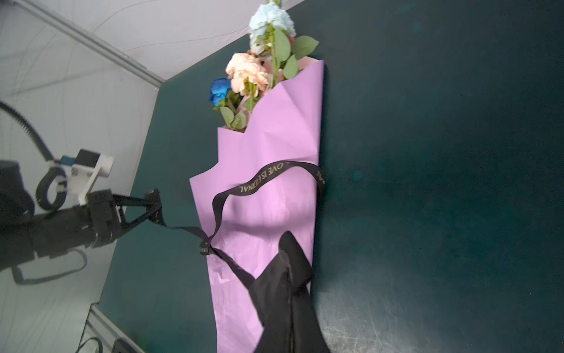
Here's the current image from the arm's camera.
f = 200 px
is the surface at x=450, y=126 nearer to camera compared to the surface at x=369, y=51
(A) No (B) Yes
(B)
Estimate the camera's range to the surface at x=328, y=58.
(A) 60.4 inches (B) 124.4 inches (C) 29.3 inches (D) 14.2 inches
(D)
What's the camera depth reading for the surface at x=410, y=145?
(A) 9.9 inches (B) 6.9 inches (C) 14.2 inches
(A)
